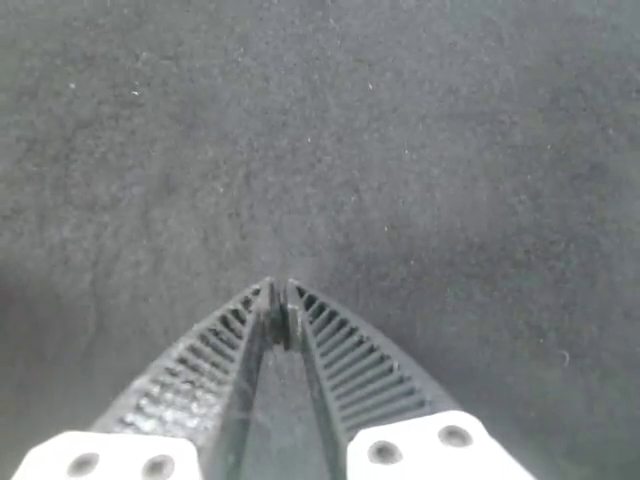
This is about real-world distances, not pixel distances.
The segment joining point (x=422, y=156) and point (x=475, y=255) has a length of 1.5 in.
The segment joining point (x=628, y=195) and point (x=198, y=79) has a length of 6.1 in.
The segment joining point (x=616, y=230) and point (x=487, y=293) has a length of 1.8 in.
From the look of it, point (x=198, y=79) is 6.8 in from the camera.
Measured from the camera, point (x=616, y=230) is 5.8 in away.
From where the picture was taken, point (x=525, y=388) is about 5.5 in away.
